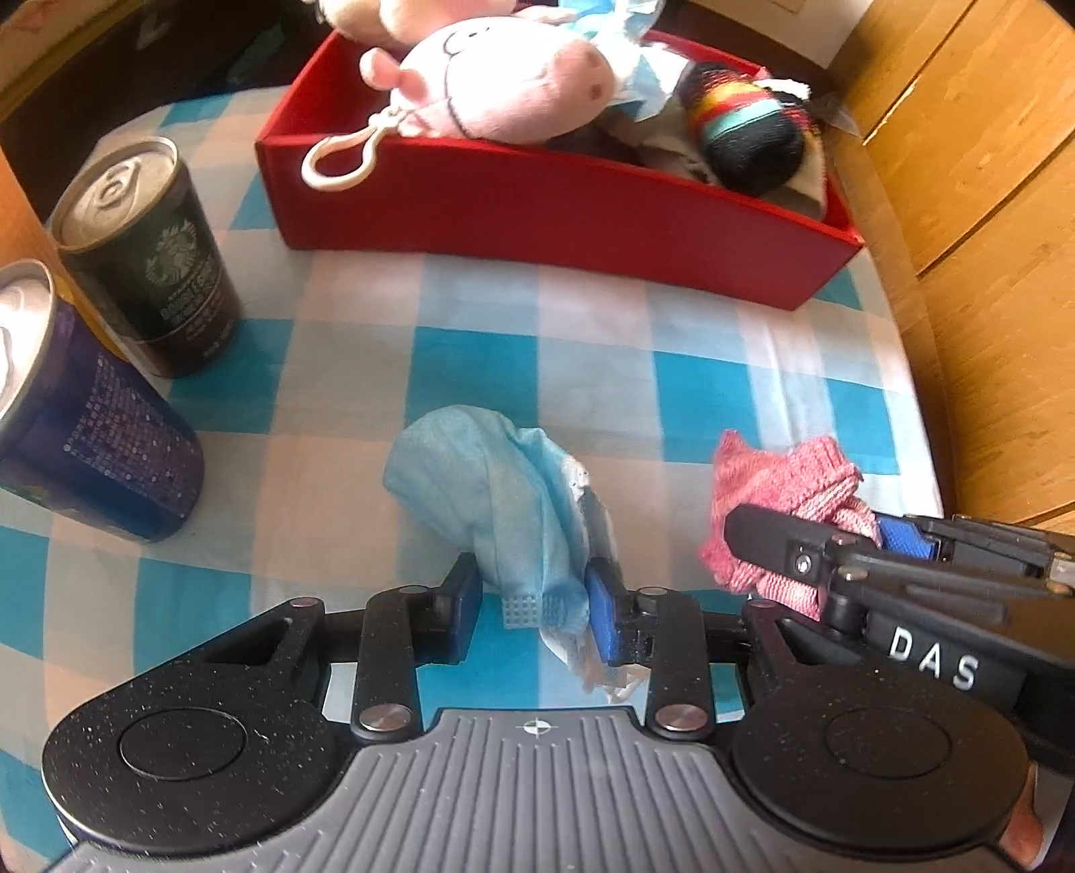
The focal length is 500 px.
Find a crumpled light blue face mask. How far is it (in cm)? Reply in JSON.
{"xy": [484, 491], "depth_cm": 14.3}
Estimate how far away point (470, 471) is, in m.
0.14
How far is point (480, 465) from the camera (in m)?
0.14
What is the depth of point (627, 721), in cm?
6.1
